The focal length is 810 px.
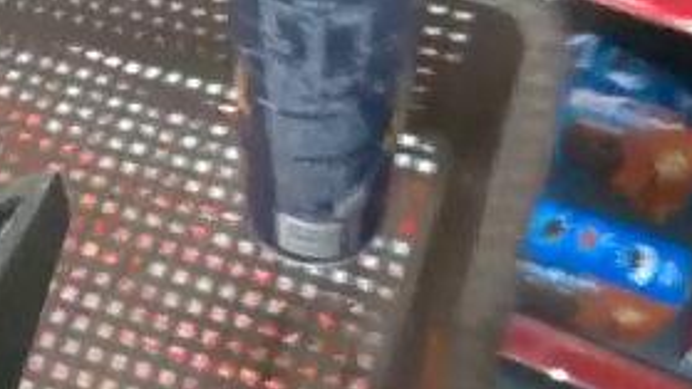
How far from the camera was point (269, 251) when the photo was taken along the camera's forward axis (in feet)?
1.182

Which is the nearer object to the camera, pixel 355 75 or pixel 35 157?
pixel 355 75

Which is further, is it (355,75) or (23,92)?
(23,92)

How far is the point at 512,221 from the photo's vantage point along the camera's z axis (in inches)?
11.34

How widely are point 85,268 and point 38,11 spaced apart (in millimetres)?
136

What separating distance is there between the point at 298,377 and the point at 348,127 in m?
0.127

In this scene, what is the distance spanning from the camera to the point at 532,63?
0.321 m

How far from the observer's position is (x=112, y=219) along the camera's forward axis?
36.3 centimetres

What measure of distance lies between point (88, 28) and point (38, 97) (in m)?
0.042

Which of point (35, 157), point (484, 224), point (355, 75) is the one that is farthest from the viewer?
point (35, 157)

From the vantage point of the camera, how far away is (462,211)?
33.9cm

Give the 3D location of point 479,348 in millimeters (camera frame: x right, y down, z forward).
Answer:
(44, 50, 266)

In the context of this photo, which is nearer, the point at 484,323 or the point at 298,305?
the point at 484,323

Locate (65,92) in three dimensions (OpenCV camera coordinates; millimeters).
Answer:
(-136, -49, 394)

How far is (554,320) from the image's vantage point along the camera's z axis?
642 millimetres

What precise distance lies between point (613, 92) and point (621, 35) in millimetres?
49

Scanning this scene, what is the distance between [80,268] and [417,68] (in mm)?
173

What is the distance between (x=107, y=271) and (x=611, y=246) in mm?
368

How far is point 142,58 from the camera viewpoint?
403 mm

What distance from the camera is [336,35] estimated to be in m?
0.214

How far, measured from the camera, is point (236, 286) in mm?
352

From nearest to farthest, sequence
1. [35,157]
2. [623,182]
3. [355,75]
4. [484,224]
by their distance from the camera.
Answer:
[355,75] → [484,224] → [35,157] → [623,182]

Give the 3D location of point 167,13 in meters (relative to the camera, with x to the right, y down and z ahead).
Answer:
(-0.083, -0.084, 0.381)
